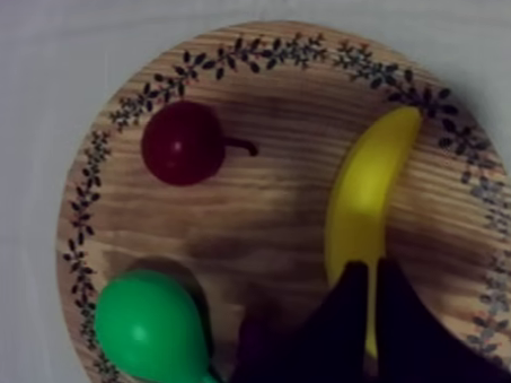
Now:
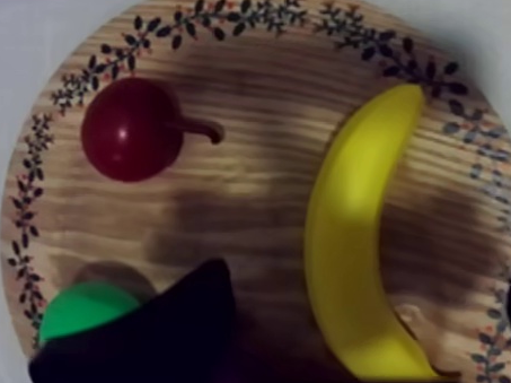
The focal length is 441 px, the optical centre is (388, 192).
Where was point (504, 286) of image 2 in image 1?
[494, 274]
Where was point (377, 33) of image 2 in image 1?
[383, 66]
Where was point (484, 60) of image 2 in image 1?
[473, 86]
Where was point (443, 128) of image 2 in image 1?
[439, 142]
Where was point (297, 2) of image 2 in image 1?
[318, 42]
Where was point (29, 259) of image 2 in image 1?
[84, 254]
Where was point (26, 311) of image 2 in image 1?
[77, 300]
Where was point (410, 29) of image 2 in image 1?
[410, 63]
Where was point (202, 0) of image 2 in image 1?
[241, 39]
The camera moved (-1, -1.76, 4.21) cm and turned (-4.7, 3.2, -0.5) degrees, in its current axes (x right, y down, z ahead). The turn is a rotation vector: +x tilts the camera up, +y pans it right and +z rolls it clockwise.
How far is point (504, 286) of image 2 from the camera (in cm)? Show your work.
Match in image 1: (494, 274)
Lens distortion: too large to triangulate
Depth ≈ 20.3 cm
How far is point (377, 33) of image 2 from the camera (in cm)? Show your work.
Match in image 1: (383, 66)
Lens distortion: too large to triangulate
Depth ≈ 19.0 cm
